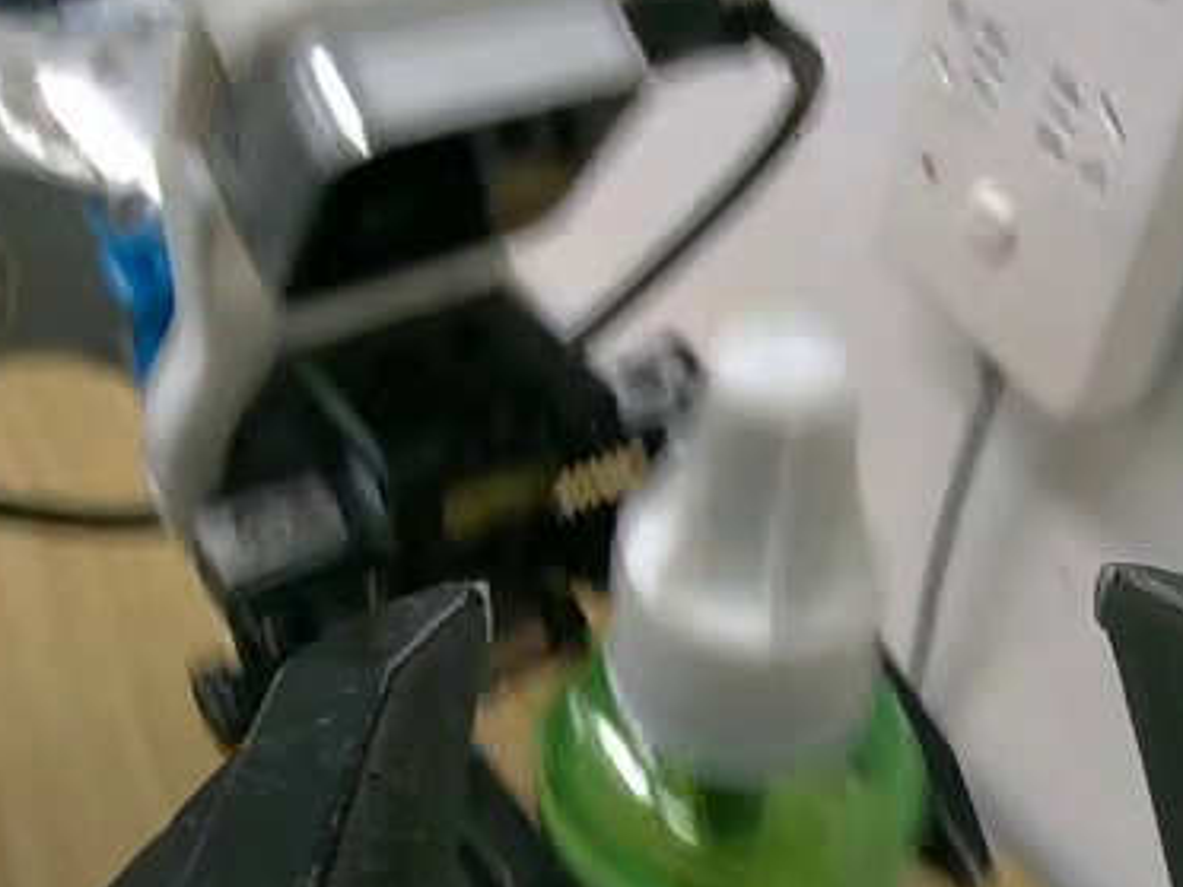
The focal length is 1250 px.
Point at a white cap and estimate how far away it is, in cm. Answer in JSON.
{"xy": [745, 583], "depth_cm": 12.3}
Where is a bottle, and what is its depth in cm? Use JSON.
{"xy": [733, 777], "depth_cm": 13.5}
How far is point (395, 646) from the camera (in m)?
0.085
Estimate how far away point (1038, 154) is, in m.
0.270
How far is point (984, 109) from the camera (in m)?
0.281
